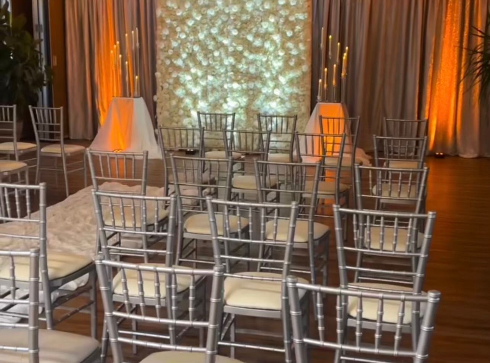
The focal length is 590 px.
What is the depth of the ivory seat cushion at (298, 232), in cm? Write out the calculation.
Opposite edges: (265, 228), (328, 230)
Real size ≈ 34.1 cm
Size in the image = √((328 − 265)² + (230 − 228)²) = 63 px
Depth = focal length × real size ÷ size in the image = 590 × 34.1 ÷ 63 = 319.3 cm
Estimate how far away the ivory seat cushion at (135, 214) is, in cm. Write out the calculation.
Opposite edges: (102, 213), (167, 216)
Real size ≈ 39.1 cm
Size in the image = √((167 − 102)² + (216 − 213)²) = 65 px
Depth = focal length × real size ÷ size in the image = 590 × 39.1 ÷ 65 = 354.9 cm
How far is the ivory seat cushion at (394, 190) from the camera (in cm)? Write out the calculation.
Opposite edges: (372, 189), (417, 192)
Real size ≈ 33.1 cm
Size in the image = √((417 − 372)² + (192 − 189)²) = 45 px
Depth = focal length × real size ÷ size in the image = 590 × 33.1 ÷ 45 = 434.0 cm
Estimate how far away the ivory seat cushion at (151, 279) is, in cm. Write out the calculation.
Opposite edges: (113, 281), (191, 281)
Real size ≈ 31.9 cm
Size in the image = 191 − 113 = 78 px
Depth = focal length × real size ÷ size in the image = 590 × 31.9 ÷ 78 = 241.3 cm
